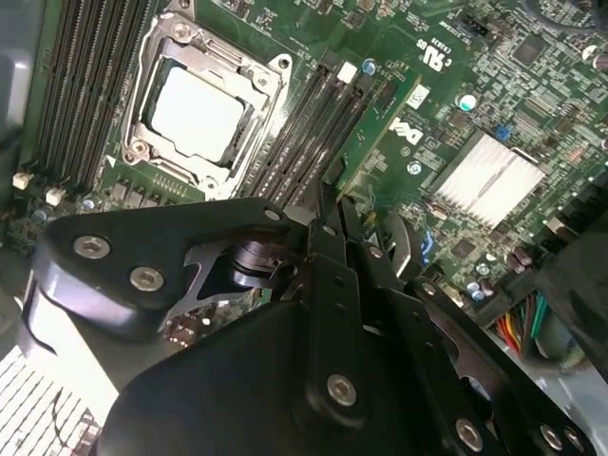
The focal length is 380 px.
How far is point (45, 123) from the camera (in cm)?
21.6
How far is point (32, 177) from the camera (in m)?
0.226
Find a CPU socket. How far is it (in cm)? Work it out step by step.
Location: (203, 106)
Edge pixels: (174, 176), (225, 41)
Apparent span = √((225 - 174)² + (176 - 41)²) = 144 px
Physical span ≈ 8.2 cm
Distance = focal length × physical span / apparent span = 380 × 8.2 / 144 = 21.6 cm
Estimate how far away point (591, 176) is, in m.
0.213
